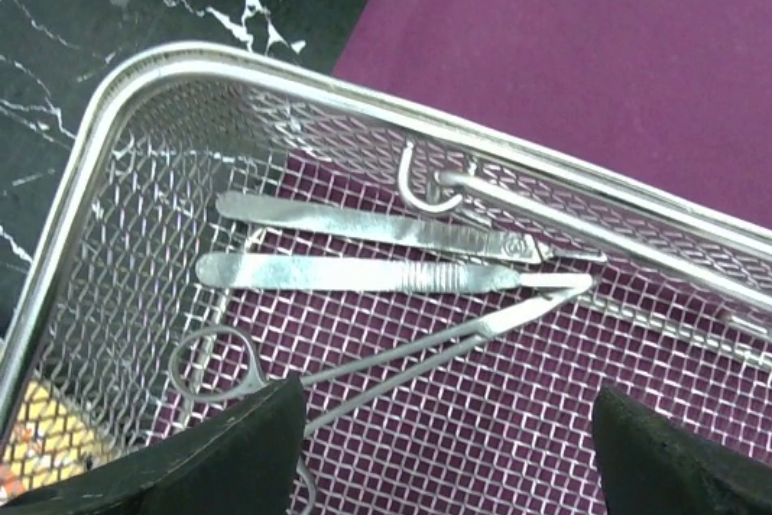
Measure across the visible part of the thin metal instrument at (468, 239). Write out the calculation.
Real size ≈ 12.7 cm
Edges: (216, 203), (605, 260)
Size in pixels = √((605 - 216)² + (260 - 203)²) = 393 px
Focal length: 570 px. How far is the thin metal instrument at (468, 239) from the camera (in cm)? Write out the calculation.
Distance from the camera = focal length × real size / size in pixels = 570 × 12.7 / 393 = 18.4 cm
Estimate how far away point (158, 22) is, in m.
0.188
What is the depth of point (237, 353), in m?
0.188
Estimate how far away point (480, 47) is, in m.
0.190
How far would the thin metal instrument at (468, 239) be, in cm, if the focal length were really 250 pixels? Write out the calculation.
Distance from the camera = focal length × real size / size in pixels = 250 × 12.7 / 393 = 8.1 cm
